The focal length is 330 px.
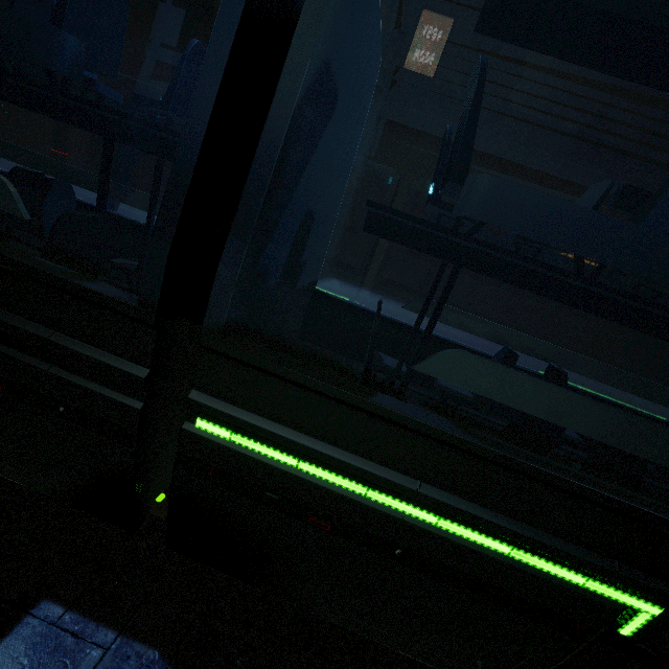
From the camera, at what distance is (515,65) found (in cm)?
2977

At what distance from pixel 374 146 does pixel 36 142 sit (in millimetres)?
28036

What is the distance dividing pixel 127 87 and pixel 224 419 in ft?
36.6

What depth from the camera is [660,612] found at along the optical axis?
2.11 metres

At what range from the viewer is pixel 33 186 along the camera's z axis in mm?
4273

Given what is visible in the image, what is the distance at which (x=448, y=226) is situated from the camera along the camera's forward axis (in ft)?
13.0

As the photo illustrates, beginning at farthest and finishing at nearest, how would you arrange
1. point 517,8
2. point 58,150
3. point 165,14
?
point 165,14 > point 58,150 > point 517,8

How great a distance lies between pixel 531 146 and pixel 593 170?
13.8ft

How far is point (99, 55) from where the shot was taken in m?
2.59

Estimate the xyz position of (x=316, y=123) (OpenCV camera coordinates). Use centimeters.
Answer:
(-13, -145, 231)

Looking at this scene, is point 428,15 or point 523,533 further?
point 428,15

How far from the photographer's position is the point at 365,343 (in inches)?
184

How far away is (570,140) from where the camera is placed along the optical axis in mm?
22141

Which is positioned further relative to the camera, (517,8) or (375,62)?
(375,62)

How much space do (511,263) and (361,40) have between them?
2079mm

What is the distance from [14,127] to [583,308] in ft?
134

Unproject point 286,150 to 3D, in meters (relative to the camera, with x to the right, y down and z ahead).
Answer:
(-0.28, -1.10, 1.99)

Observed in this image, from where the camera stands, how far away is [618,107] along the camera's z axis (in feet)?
94.5

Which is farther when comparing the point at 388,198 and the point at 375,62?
the point at 388,198

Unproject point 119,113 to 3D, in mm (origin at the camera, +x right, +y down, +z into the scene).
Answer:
(-1592, -1638, 2479)

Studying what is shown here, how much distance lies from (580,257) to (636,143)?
41.5 metres

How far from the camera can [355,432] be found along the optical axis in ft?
7.08

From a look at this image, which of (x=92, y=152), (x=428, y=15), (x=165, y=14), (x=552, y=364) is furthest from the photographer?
(x=428, y=15)
